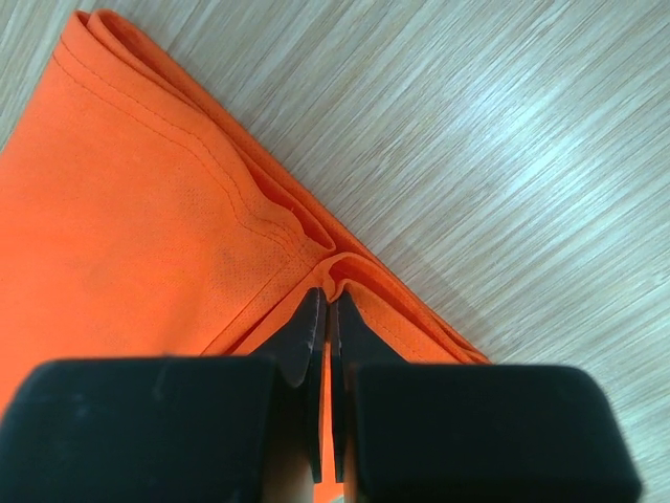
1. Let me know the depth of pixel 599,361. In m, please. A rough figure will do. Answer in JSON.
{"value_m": 0.17}
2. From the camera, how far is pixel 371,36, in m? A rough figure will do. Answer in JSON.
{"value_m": 0.14}
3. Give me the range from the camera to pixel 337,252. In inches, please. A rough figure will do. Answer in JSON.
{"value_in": 6}
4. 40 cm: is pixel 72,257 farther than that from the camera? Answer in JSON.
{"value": false}
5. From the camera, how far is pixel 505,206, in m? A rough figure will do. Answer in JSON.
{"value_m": 0.15}
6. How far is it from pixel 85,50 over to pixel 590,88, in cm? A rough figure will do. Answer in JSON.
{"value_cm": 17}
